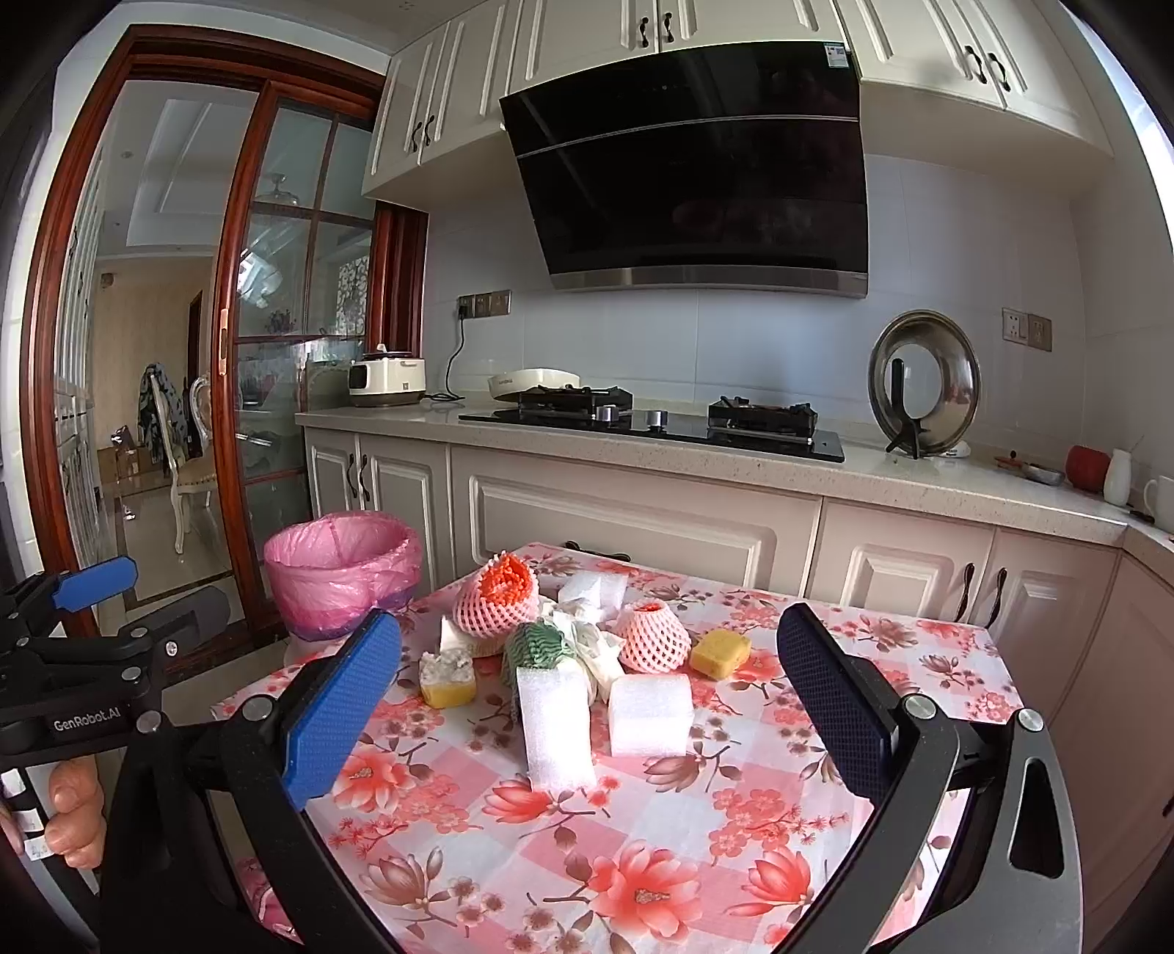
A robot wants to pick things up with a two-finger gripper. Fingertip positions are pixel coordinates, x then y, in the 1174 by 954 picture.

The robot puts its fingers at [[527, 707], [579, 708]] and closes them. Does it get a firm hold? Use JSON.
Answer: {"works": false, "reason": "too_narrow"}

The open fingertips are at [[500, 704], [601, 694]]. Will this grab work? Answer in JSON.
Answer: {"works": true}

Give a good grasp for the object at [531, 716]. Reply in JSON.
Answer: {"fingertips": [[503, 707], [603, 710]]}

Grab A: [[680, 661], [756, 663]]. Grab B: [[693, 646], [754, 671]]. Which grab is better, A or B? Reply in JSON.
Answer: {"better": "B", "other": "blocked"}

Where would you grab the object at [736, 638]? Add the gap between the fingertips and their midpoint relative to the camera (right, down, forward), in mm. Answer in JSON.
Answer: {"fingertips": [[691, 675], [753, 658]], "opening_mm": 83, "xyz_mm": [146, 199, 456]}

